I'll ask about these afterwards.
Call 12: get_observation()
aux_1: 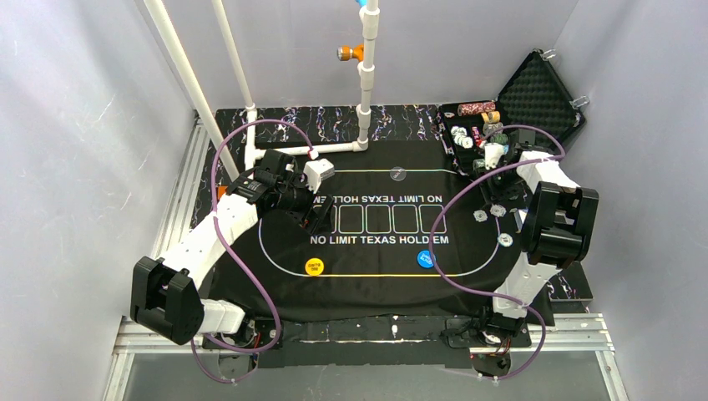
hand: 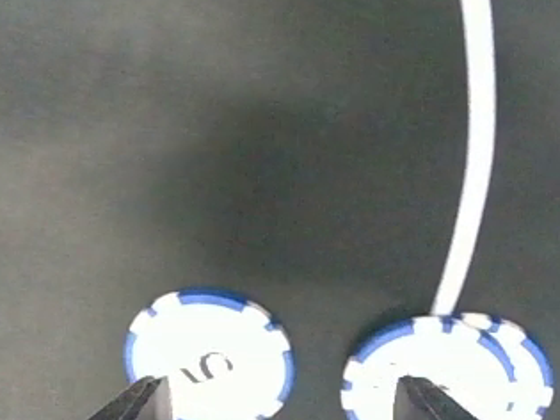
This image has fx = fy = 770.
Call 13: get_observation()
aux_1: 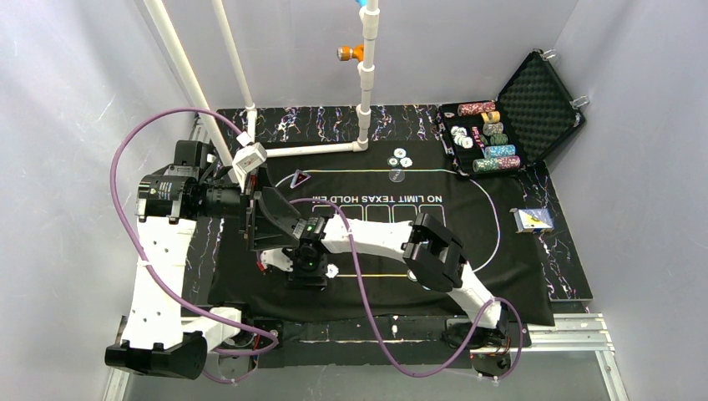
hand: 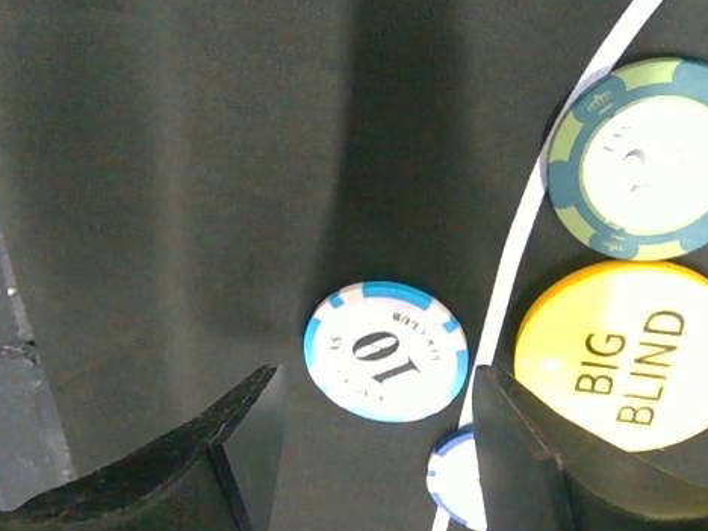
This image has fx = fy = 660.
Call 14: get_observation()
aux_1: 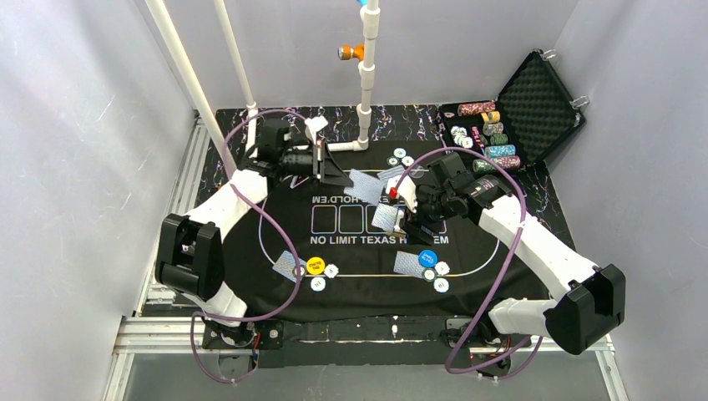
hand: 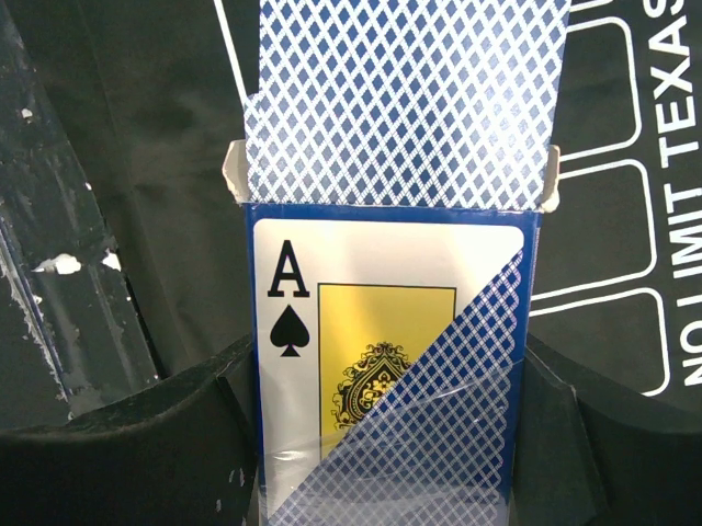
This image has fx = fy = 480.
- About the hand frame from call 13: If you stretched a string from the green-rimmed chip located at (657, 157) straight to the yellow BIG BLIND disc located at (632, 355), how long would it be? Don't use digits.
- Five centimetres
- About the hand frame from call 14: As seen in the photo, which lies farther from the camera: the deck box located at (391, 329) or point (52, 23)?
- Point (52, 23)
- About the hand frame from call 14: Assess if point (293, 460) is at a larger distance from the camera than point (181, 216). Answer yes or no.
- No
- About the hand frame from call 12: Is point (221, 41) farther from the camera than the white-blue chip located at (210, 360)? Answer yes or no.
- No
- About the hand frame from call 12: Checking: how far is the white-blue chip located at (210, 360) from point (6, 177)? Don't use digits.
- Six centimetres
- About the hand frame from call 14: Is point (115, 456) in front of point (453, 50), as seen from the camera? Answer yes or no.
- Yes
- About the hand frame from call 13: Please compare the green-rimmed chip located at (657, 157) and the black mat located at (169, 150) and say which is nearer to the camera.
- The green-rimmed chip
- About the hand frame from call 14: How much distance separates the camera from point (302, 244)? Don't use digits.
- Eleven centimetres
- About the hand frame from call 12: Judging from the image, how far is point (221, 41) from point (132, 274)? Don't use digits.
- Six centimetres
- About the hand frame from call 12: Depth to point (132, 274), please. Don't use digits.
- Seventeen centimetres
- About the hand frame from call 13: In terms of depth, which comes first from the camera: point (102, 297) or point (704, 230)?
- Point (704, 230)
